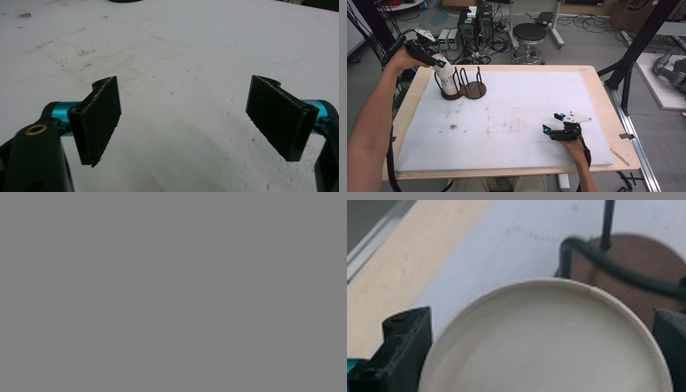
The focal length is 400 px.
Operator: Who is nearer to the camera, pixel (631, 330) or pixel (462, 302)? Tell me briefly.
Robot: It's pixel (631, 330).
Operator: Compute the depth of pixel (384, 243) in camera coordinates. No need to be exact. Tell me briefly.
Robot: Somewhere near 15 inches.
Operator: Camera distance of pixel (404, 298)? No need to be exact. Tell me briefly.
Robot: Depth: 14 inches.
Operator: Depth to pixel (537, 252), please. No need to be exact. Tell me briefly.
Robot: 13 inches from the camera.
